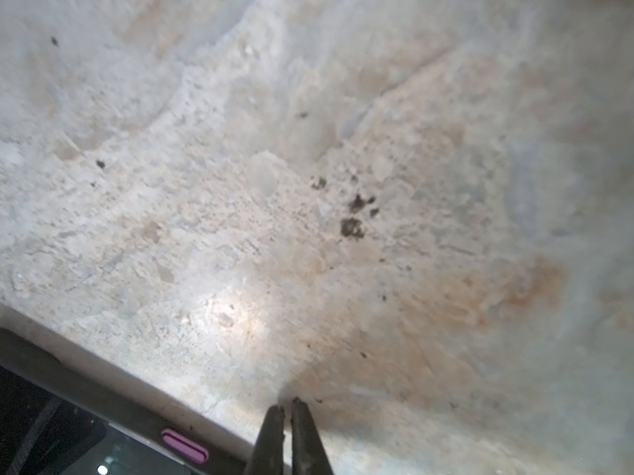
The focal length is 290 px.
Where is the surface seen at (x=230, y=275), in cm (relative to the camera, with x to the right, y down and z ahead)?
(-2.7, 1.1, 8.4)

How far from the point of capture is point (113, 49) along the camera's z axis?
0.074 m

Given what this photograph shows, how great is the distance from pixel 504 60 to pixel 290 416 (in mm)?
106

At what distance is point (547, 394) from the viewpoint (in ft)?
0.272

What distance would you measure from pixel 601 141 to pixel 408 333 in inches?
2.24

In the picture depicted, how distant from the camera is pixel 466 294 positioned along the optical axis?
7.9cm

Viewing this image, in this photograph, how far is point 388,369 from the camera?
8.6cm

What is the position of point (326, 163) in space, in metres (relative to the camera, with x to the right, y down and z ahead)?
(0.002, -0.017, 0.076)

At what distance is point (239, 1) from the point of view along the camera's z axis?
0.070 m

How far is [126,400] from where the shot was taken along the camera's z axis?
0.317 ft

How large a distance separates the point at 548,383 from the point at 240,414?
0.300 feet

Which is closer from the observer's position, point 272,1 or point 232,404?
point 272,1

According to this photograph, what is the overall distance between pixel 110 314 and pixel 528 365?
0.129 metres

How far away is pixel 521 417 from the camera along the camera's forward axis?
0.085 m

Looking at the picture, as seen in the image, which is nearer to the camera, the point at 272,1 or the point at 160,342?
the point at 272,1

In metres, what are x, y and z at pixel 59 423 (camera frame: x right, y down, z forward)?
(-0.104, 0.070, 0.099)

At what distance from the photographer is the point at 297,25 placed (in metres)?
0.070

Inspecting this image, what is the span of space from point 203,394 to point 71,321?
55 millimetres

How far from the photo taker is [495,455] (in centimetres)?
8.8

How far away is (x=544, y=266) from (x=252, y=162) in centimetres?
7.6
